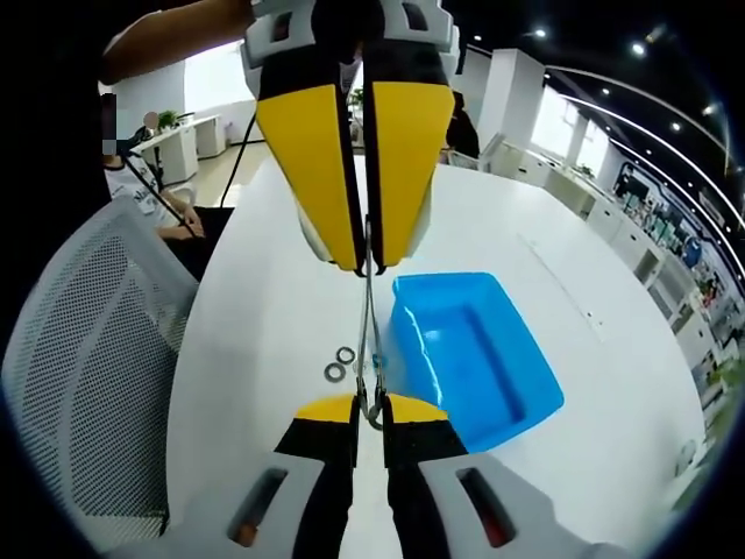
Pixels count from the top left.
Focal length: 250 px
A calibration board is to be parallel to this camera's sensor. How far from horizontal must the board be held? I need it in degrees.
48
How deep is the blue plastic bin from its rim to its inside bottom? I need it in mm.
51
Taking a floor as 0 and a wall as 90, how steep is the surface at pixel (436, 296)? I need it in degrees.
87
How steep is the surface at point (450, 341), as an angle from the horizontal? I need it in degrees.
1
